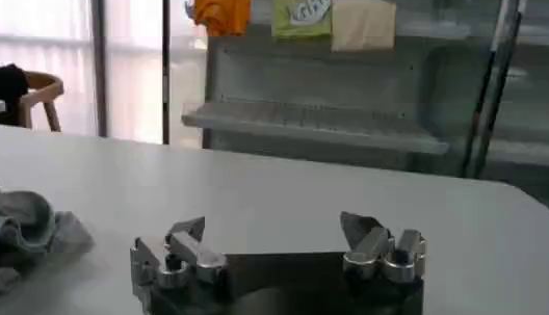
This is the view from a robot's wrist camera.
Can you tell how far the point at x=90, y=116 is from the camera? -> 1.96m
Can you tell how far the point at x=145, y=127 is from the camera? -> 1.91m
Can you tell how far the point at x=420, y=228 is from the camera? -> 0.43m
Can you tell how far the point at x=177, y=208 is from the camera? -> 0.42m
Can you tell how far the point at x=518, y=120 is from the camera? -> 1.43m
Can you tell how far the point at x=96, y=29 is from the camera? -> 1.78m
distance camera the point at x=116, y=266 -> 0.31m
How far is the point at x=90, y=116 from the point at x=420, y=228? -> 2.00m
